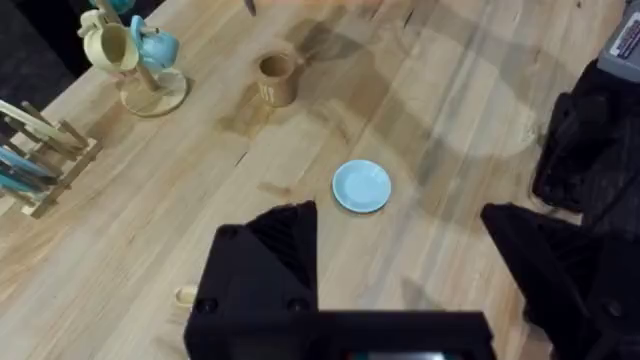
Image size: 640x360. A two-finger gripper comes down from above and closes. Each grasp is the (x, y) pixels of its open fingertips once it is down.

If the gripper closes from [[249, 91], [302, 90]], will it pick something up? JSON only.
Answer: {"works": true}

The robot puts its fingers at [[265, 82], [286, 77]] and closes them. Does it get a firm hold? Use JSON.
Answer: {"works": false, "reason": "too_narrow"}

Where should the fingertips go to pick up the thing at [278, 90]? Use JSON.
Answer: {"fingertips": [[248, 82], [302, 77]]}

